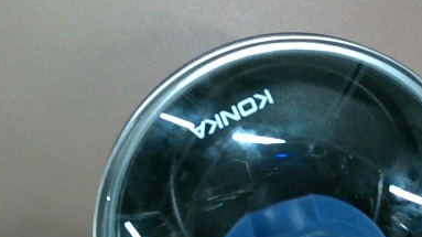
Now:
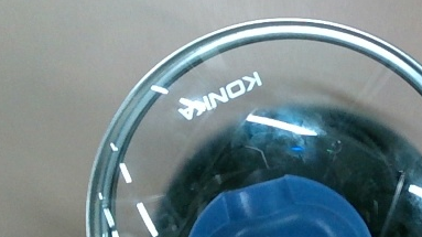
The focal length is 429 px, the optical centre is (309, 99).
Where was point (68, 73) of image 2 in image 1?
[6, 23]
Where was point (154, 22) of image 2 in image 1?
out of view
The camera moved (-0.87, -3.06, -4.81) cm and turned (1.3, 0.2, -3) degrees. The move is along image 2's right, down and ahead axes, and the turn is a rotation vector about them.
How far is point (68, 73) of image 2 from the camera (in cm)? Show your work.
Same point in image 1: (6, 23)
Lens distortion: small
Without the rotation = (6, 23) rotated by (-1.3, -0.2, 3) degrees = (9, 17)
Disparity in x = 9 − 68 = -59 px
Pixels from centre = 9 − 309 = -300 px
Depth = (focal length × move right − pixels from centre × move ahead) / disparity = (429 × (-0.87) − (-300) × (-4.81)) / (-59) = (-373.23 − 1443) / (-59) = -1816.23 / (-59) = 30.8 cm
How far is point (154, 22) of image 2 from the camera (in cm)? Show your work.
Same point in image 1: out of view, so can't triangulate
Depth by eye ≈ 30.7 cm
